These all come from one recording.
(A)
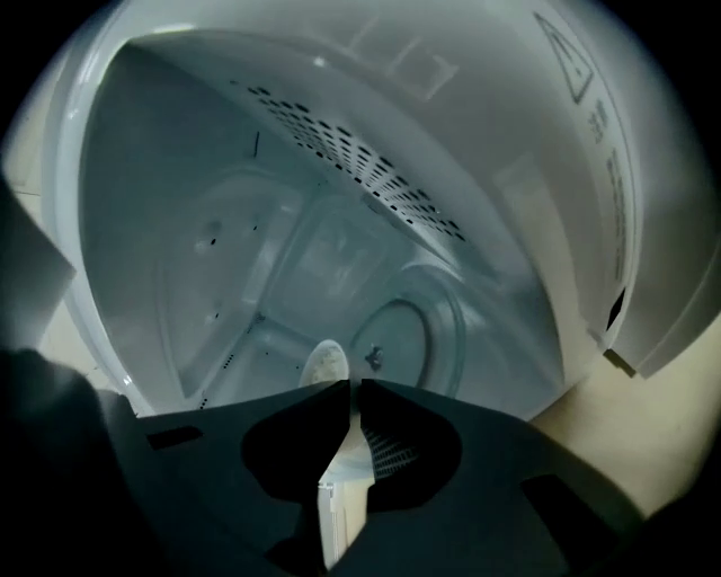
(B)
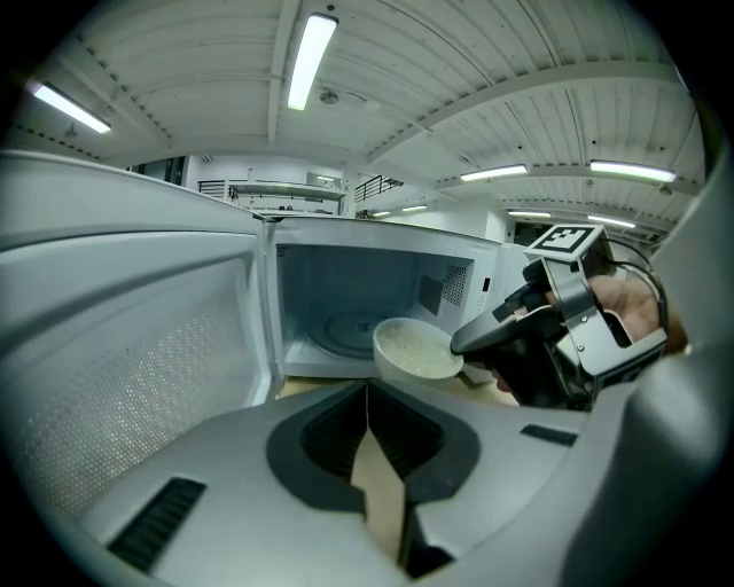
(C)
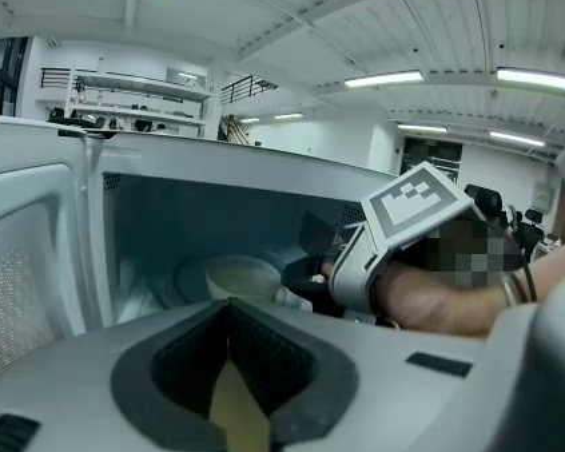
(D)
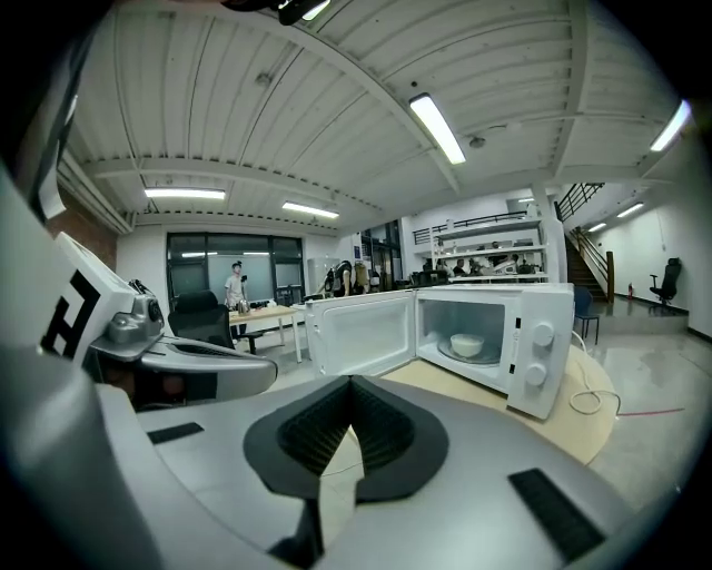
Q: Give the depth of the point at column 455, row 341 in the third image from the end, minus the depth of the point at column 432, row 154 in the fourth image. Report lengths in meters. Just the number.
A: -1.619
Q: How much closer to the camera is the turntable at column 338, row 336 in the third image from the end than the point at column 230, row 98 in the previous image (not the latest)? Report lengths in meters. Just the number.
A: 3.983
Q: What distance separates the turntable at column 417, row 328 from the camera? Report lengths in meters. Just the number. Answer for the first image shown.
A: 0.178
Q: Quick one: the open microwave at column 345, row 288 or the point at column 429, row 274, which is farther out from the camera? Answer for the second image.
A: open microwave at column 345, row 288
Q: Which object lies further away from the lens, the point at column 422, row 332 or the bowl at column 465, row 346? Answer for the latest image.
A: point at column 422, row 332
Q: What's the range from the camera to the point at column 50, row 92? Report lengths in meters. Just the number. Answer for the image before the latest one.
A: 1.995
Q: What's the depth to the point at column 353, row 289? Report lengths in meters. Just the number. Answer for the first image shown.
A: 0.304
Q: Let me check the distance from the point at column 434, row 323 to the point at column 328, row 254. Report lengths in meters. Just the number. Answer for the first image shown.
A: 0.195
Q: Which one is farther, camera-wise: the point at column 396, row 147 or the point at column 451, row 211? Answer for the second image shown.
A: point at column 451, row 211
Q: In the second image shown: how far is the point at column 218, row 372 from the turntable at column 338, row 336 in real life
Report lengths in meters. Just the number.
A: 0.247
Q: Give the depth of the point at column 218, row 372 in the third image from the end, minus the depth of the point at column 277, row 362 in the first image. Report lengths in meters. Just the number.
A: -0.190
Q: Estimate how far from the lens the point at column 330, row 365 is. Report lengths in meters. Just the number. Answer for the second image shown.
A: 0.266
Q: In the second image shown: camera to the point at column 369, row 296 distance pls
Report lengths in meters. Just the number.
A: 0.506
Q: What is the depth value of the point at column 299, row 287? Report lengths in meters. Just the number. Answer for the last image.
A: 4.764
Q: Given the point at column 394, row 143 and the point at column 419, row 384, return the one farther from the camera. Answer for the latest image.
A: point at column 394, row 143
